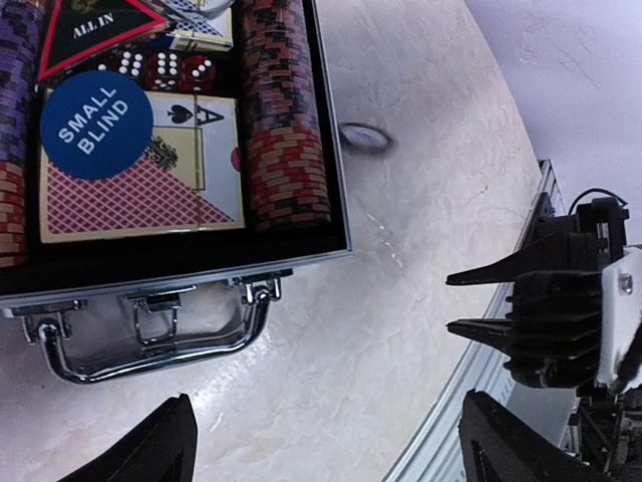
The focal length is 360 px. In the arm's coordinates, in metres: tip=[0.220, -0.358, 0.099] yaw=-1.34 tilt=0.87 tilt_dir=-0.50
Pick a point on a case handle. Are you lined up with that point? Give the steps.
Case handle: at (168, 351)
Where the gripper would land if it went straight down: (212, 366)
Offset right in the image ≈ -0.024 m
Offset up in the image ≈ 0.010 m
Image right, in the arm's axes = (cos(yaw), sin(yaw)) = (cos(-1.34), sin(-1.34)) = (0.229, -0.973)
Image up, in the arm's axes = (-sin(yaw), cos(yaw)) = (0.973, 0.229)
Move = offset right · image right + offset up · image up = -0.024 · (0.229, -0.973) + 0.010 · (0.973, 0.229) = (0.004, 0.026) m
Target = tip + move = (0.220, -0.358) + (0.004, 0.026) = (0.224, -0.332) m
Length of the move = √(0.004² + 0.026²) = 0.026 m
Lined up (within 0.02 m)? 0.026 ≥ 0.02, so no
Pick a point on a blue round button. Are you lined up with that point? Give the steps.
Blue round button: at (96, 121)
Where the gripper would land if it went straight down: (212, 366)
Offset right in the image ≈ -0.066 m
Offset up in the image ≈ 0.103 m
Image right, in the arm's axes = (cos(yaw), sin(yaw)) = (cos(-1.34), sin(-1.34)) = (0.229, -0.973)
Image up, in the arm's axes = (-sin(yaw), cos(yaw)) = (0.973, 0.229)
Move = offset right · image right + offset up · image up = -0.066 · (0.229, -0.973) + 0.103 · (0.973, 0.229) = (0.085, 0.088) m
Target = tip + move = (0.220, -0.358) + (0.085, 0.088) = (0.305, -0.270) m
Length of the move = √(0.085² + 0.088²) = 0.122 m
Lined up (within 0.02 m)? 0.122 ≥ 0.02, so no
